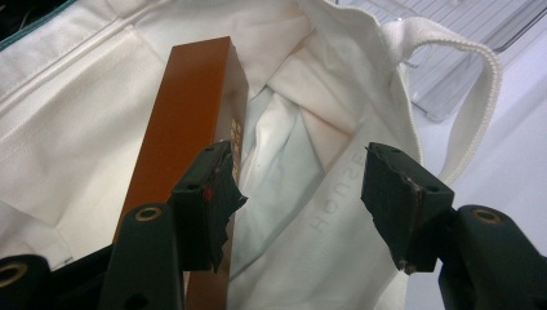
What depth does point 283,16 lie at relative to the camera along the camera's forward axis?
0.764ft

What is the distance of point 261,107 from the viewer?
0.25 meters

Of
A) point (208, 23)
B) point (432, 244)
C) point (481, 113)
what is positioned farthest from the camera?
point (208, 23)

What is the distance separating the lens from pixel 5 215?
19.7 centimetres

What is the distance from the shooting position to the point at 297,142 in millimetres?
229

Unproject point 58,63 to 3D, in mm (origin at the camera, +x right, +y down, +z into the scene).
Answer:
(-162, -69, 209)

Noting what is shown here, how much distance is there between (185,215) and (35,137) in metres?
0.19

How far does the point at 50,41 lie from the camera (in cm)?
20.6

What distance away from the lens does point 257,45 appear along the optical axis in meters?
0.24

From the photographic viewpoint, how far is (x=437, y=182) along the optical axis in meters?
0.07

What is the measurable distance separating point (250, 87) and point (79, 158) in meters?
0.15

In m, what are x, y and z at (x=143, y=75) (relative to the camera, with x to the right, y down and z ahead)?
(-0.110, -0.068, 0.237)

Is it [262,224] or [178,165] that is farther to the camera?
[262,224]

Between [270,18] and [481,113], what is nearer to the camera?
[481,113]

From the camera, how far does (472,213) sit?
6.8 cm

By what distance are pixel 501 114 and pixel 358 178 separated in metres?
0.15

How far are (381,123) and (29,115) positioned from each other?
23.7 centimetres

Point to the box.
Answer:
(186, 160)
